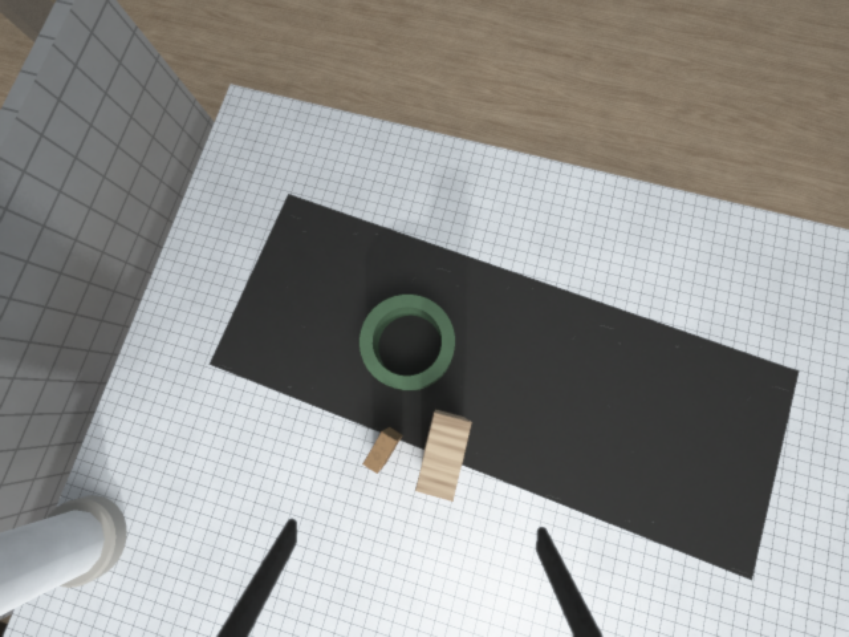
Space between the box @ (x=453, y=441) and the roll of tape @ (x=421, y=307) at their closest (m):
0.028
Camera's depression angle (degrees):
79
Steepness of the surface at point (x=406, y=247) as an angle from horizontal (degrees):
0
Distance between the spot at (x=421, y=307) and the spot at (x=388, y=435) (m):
0.141
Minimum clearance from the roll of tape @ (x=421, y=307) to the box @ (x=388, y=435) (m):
0.044
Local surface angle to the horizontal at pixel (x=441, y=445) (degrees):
0
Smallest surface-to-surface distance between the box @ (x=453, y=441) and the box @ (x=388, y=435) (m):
0.029
